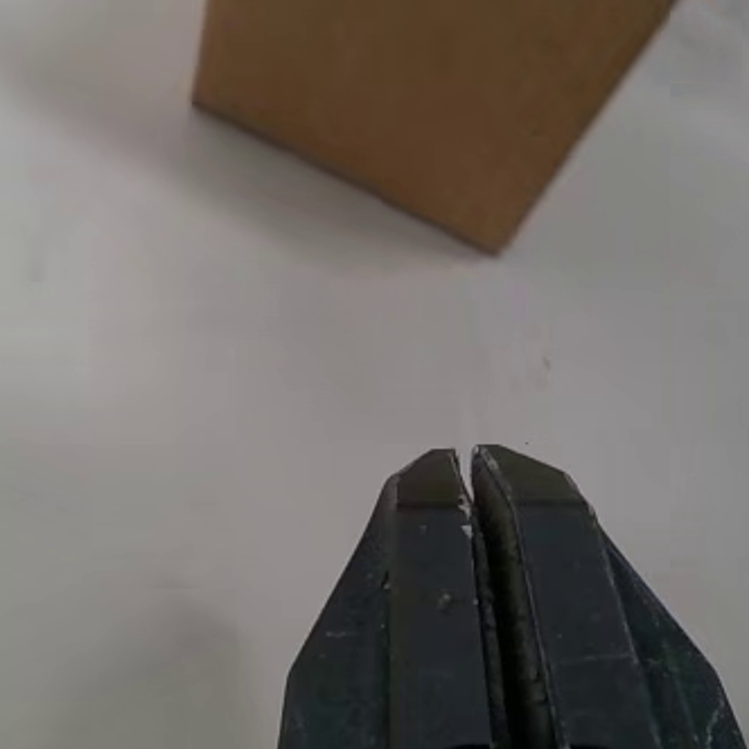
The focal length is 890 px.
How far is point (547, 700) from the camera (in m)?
0.061
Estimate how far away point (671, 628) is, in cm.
6.8
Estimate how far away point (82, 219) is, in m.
0.150
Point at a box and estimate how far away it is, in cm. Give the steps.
Location: (423, 25)
Edge pixels: (199, 58), (637, 58)
Apparent size = 637 − 199 = 438 px
Actual size ≈ 7.4 cm
Depth = focal length × actual size / apparent size = 890 × 7.4 / 438 = 15.0 cm
